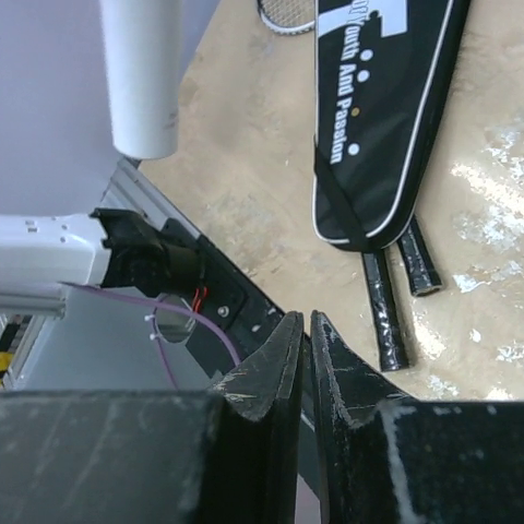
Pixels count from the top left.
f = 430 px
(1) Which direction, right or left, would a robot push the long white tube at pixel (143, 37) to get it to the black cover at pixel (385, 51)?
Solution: right
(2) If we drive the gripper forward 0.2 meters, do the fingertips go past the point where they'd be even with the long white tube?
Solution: no
